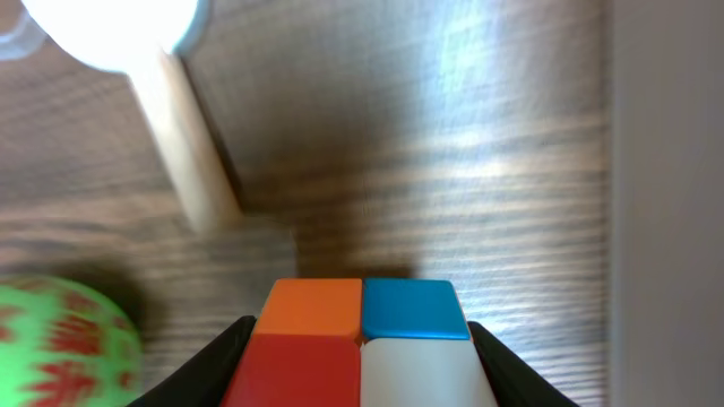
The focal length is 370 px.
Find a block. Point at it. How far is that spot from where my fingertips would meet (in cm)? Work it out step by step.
Where the fingertips would meet: pixel (359, 334), depth ≈ 9.5 cm
Block: pixel (413, 310), depth ≈ 8.6 cm
Forward = object depth − fingertip depth = 8.6 − 9.5 = -0.9 cm
Right of the fingertips ≈ 1.3 cm
Down from the fingertips ≈ -0.9 cm
Distance = √(forward² + right² + down²) = √((-0.9)² + 1.3² + (-0.9)²) = 1.8 cm
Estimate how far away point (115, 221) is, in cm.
12.6
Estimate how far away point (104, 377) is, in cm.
9.9
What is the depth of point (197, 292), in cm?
13.1
